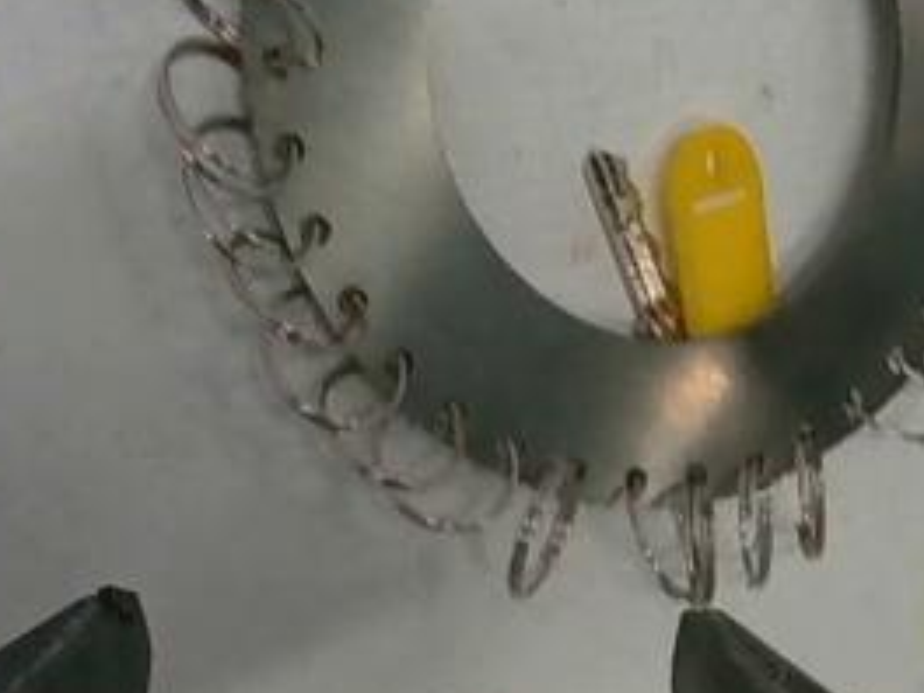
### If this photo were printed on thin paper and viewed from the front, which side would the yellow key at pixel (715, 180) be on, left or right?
right

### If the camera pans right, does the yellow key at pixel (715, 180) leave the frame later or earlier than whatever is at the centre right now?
later

